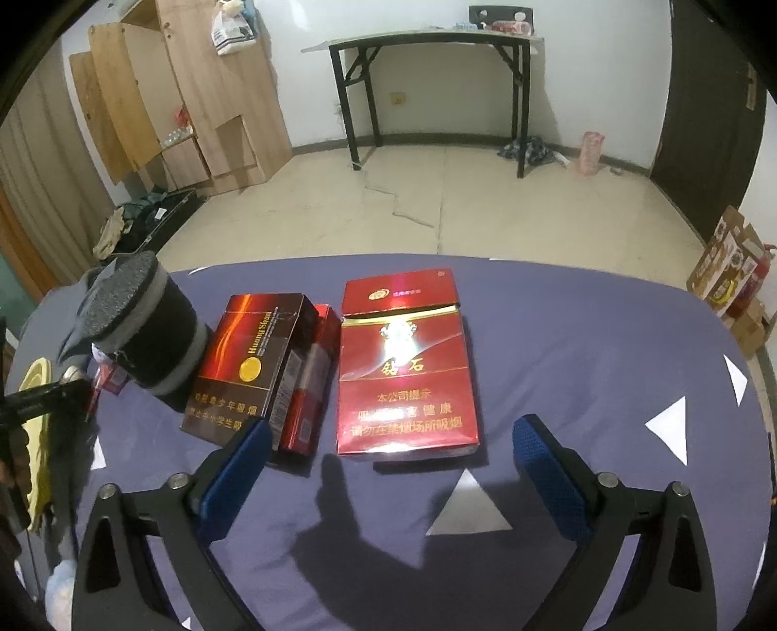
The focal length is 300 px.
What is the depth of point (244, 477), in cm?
8.0
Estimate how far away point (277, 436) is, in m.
0.137
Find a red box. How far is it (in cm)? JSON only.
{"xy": [406, 402], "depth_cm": 12.3}
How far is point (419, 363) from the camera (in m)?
0.131
